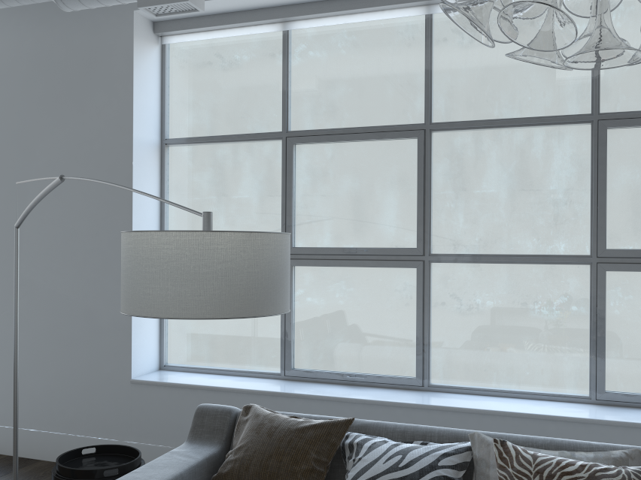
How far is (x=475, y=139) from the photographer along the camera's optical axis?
768 inches

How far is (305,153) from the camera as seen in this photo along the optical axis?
17.9 meters

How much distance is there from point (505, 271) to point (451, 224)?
2238mm

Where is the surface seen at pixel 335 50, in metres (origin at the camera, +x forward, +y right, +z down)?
(18.98, 0.43, -5.37)

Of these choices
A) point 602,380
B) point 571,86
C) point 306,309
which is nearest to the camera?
point 602,380

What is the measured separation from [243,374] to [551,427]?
1908 millimetres

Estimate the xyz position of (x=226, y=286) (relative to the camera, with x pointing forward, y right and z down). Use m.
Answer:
(1.52, -0.21, 0.11)

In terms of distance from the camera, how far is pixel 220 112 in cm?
1703

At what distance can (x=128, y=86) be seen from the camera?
167 inches

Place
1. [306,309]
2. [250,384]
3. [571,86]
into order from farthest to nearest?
[571,86] → [306,309] → [250,384]

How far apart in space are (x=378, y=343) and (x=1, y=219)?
49.3 feet

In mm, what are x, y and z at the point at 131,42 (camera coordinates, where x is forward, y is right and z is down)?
(4231, -1201, -1255)

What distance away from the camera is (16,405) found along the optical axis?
3.19 metres

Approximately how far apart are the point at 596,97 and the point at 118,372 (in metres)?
3.28

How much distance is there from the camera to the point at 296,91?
18489mm

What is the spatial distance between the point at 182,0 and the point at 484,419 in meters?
2.64

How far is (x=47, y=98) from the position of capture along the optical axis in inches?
175

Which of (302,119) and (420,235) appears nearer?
(420,235)

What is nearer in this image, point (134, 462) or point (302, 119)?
point (134, 462)

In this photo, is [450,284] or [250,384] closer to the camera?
[250,384]

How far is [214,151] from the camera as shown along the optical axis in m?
16.2

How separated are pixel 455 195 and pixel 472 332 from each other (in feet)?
13.6

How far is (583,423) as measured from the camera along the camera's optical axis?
333cm
